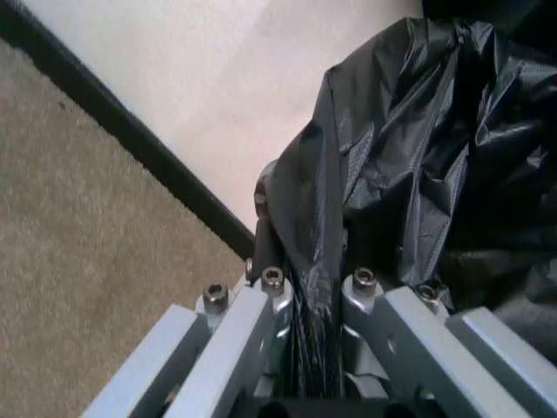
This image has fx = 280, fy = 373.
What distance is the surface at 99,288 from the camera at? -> Roughly 0.351 metres.
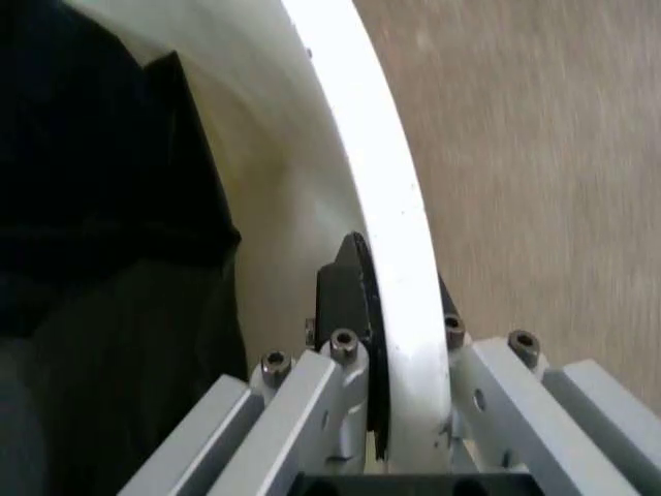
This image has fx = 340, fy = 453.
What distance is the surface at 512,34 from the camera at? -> Roughly 0.361 metres.
